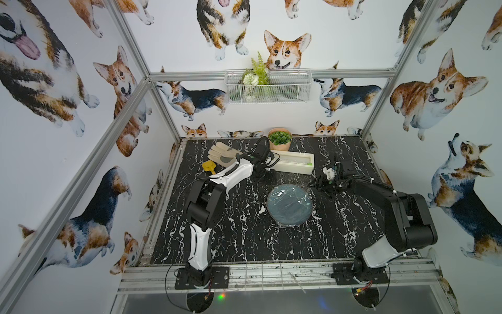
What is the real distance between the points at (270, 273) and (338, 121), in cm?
91.4
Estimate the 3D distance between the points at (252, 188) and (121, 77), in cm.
74.1
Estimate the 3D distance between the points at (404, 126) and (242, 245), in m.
0.93
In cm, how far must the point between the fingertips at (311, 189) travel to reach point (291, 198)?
10.7
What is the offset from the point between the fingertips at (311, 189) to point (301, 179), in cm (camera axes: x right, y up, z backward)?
-2.5, 3.4, -11.0
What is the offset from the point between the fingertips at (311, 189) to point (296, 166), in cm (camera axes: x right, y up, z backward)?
-5.7, 10.6, -8.1
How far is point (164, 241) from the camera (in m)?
0.85
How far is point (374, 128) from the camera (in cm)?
118.9
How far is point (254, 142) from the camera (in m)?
1.23
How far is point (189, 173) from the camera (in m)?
1.07
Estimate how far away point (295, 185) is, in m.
0.98
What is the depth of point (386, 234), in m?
0.51
